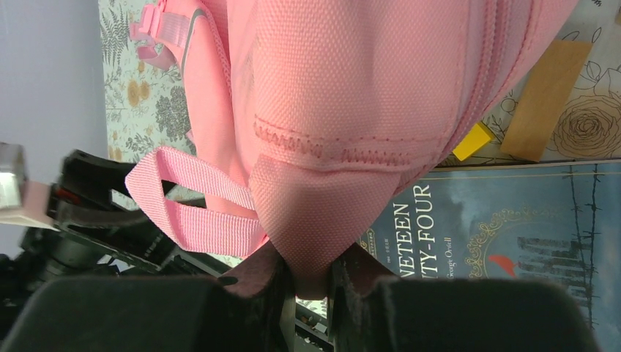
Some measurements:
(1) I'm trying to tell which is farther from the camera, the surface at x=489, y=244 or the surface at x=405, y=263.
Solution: surface at x=405, y=263
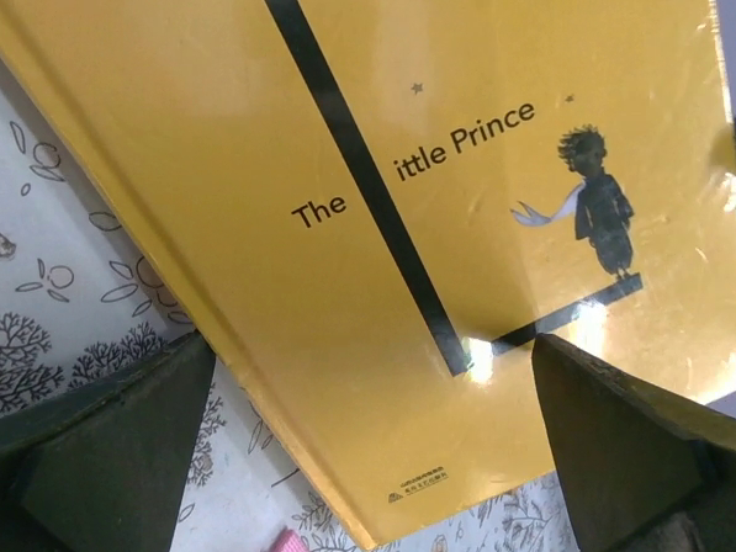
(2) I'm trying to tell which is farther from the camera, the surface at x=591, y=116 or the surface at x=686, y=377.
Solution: surface at x=686, y=377
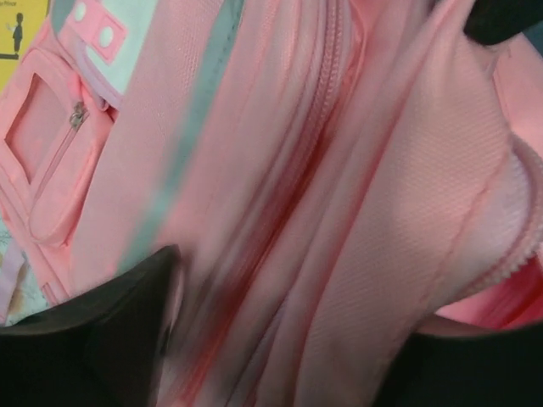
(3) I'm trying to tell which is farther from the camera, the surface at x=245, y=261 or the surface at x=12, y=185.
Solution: surface at x=12, y=185
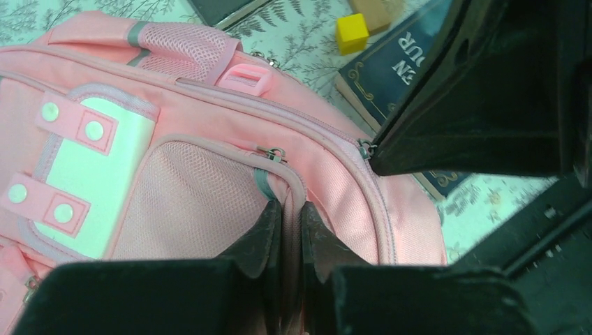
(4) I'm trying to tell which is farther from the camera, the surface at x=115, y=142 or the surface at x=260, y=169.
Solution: surface at x=115, y=142
